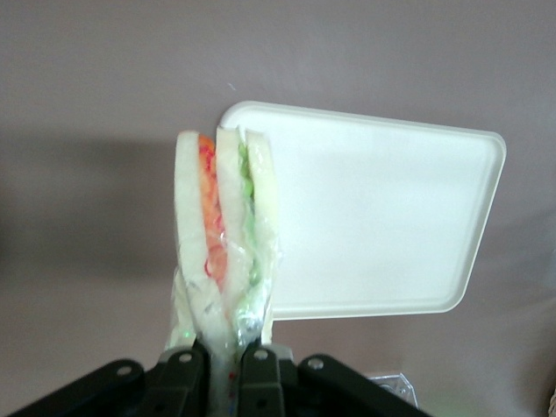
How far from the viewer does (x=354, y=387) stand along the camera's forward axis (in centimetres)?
9.7

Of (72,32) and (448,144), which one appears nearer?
(72,32)

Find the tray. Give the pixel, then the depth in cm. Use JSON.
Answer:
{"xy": [374, 219], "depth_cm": 44.5}

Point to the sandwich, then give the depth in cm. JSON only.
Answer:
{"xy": [223, 236], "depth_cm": 14.0}

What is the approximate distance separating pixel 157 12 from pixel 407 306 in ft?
1.59

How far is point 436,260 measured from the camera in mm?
489

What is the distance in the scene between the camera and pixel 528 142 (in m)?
0.47

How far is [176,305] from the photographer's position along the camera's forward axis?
13.8 cm

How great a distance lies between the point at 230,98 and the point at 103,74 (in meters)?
0.12

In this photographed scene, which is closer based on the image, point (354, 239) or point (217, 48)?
point (217, 48)

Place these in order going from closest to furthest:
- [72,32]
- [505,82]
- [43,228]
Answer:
[72,32]
[43,228]
[505,82]

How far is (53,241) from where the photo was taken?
0.36 m

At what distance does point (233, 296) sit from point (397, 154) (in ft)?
1.16

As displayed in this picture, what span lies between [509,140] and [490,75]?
0.09 m

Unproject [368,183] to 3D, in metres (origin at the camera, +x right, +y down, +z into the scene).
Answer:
(0.114, -0.031, 0.428)

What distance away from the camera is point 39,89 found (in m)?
0.32

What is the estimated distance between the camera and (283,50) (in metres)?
0.36

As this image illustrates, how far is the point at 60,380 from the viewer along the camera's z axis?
411 mm

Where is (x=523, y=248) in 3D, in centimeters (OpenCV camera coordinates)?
(38.2, 6.2, 52.2)
